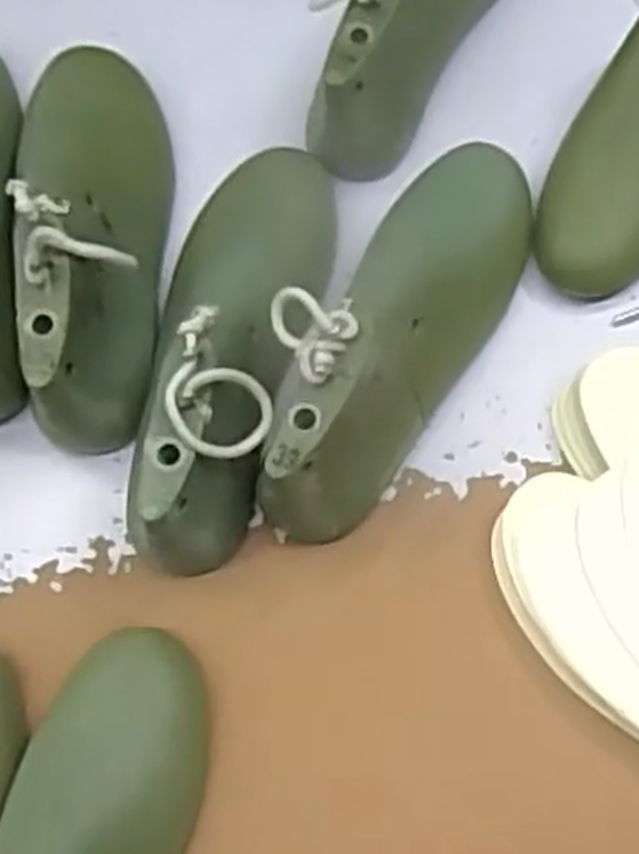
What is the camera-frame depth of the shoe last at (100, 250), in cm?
55.4
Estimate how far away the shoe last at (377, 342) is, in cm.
54.3
